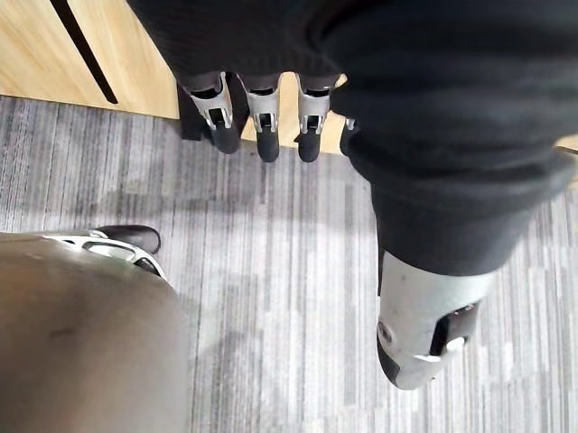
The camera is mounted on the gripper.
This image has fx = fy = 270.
Guess how far the surface at 372,178 is from the lens. In centimeters, please. Leave out the unit.
7.1
depth of the surface at 226,196
In centimeters, please. Leave out the unit.
62.0
Distance between the surface at 384,236 and the surface at 226,196 please
In centimeters, please. Leave out the unit.
57.4
From this vantage point, how far off is the surface at 437,63 in centimeters? Leave out the unit.
4.7
Tell me the distance between the camera and the surface at 255,224. In centimeters, please. Leave out the unit.
63.5
how far the surface at 424,113 from the surface at 368,370
In centimeters, please. Leave out the unit.
74.9
